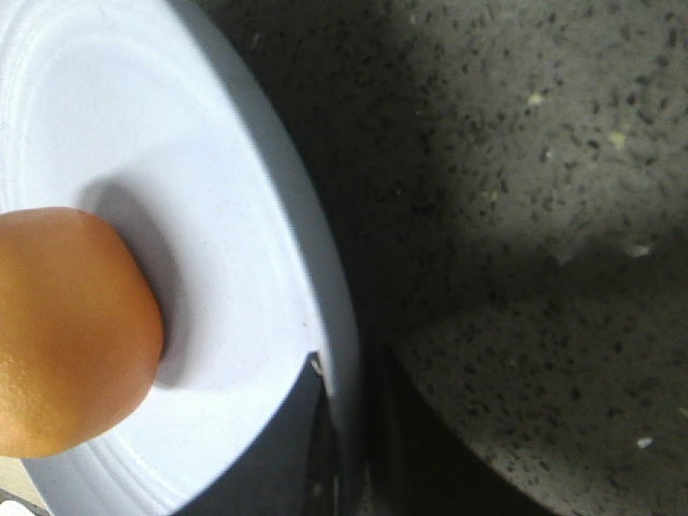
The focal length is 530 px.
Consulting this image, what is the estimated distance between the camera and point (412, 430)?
0.265 ft

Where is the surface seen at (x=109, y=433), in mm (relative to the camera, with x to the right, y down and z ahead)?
(-94, 77, 217)

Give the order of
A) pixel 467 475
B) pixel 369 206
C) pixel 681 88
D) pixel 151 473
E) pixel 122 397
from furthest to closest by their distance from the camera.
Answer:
1. pixel 151 473
2. pixel 122 397
3. pixel 369 206
4. pixel 681 88
5. pixel 467 475

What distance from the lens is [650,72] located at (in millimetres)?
92

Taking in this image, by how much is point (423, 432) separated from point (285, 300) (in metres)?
0.06

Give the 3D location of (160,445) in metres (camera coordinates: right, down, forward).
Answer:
(-0.066, 0.073, 0.195)

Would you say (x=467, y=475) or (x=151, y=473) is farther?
(x=151, y=473)

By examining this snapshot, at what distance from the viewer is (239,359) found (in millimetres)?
153

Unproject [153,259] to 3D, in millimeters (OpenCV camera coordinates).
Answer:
(-59, 4, 168)

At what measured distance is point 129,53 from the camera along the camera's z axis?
0.462 feet

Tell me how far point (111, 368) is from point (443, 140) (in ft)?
0.36

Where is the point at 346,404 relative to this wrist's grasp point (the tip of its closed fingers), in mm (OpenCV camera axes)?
(-2, -4, -24)

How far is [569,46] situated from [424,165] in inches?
1.47

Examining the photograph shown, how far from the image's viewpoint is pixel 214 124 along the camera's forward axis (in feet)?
0.43

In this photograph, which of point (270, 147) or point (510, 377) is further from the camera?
point (510, 377)

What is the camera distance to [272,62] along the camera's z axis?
0.15m

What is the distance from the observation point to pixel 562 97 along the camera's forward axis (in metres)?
0.10

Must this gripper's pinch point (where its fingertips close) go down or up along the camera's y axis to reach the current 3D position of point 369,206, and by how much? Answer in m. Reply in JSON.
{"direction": "up", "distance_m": 0.042}

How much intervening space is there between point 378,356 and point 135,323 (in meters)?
0.09

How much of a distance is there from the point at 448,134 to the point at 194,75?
6.2cm

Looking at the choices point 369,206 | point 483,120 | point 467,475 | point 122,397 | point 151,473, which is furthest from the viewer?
point 151,473

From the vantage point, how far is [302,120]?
14.4 centimetres

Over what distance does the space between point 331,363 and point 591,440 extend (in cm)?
5.7

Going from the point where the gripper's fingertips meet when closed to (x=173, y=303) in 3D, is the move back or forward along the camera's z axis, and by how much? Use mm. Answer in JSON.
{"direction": "forward", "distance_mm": 51}

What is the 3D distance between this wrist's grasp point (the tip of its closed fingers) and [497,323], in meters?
0.04

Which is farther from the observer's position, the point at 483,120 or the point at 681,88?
the point at 483,120

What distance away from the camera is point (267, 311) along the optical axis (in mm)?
139
